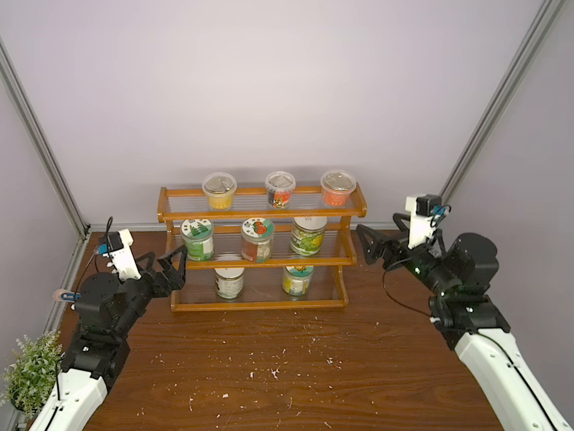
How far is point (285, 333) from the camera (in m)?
0.984
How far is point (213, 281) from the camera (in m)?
1.014
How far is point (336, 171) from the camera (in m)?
0.868
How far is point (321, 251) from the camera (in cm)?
97.4
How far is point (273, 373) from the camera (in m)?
0.909
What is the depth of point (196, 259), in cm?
94.3
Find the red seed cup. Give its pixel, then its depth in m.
(279, 184), 0.841 m
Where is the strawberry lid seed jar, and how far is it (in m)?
(257, 233), 0.887 m
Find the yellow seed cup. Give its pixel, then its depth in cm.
(219, 187), 83.7 cm
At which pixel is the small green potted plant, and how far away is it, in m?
(33, 356), 0.757 m
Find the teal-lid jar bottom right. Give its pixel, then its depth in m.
(296, 281), 1.000 m
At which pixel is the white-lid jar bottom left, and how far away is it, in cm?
(229, 280), 97.7 cm
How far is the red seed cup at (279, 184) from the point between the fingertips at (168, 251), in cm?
30.5
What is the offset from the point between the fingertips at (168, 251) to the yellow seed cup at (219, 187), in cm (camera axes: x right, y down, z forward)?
9.8, -15.0, 10.5
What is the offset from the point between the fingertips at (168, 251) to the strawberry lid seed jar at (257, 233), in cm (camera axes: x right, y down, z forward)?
19.0, -4.9, 15.5
